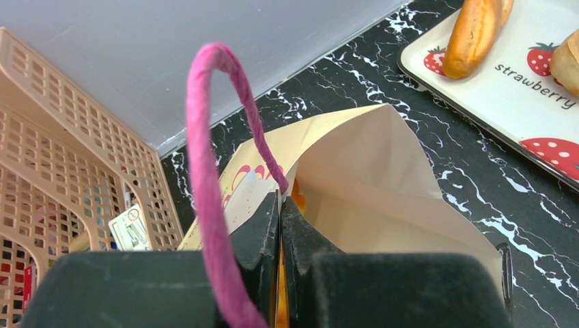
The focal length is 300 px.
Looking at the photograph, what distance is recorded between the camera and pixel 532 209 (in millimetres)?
337

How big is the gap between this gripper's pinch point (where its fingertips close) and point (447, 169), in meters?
0.32

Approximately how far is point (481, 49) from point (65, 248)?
2.233ft

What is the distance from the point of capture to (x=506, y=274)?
12.38 inches

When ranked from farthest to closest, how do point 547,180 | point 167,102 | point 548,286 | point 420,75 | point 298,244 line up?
point 167,102 > point 420,75 > point 547,180 > point 548,286 > point 298,244

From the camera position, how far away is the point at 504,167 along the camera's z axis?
0.37 meters

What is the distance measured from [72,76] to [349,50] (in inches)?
17.49

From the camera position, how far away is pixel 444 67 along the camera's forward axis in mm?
432

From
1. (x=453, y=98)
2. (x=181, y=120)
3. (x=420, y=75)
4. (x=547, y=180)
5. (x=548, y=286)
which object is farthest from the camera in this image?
(x=181, y=120)

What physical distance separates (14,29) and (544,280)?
65.3 centimetres

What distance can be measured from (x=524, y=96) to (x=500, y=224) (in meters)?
0.19

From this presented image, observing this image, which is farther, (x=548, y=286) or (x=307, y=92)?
(x=307, y=92)

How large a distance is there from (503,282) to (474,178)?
0.12 metres

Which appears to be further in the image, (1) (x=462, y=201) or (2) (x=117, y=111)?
(2) (x=117, y=111)

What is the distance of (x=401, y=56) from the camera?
0.48 metres

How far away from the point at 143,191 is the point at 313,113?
288 mm

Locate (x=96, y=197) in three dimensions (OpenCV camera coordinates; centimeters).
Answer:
(-28.8, 4.7, 44.9)

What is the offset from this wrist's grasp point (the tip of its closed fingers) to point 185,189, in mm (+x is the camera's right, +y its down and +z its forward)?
(-163, 19, 345)

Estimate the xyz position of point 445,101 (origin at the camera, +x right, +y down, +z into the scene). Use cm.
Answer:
(23.2, -9.4, 42.2)

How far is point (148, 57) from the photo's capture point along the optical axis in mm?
435

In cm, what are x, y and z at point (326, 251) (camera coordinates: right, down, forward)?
(1.1, 2.3, 8.0)

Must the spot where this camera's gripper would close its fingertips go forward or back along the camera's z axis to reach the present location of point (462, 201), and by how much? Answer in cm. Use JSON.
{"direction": "forward", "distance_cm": 21.3}

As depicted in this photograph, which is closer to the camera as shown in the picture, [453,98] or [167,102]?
[453,98]

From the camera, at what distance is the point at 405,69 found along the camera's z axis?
46.4 cm

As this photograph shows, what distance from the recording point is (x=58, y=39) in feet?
1.22

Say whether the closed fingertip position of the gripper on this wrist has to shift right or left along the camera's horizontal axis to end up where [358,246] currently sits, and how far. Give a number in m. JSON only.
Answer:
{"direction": "right", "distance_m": 0.051}

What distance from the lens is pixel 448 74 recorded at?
0.43 m
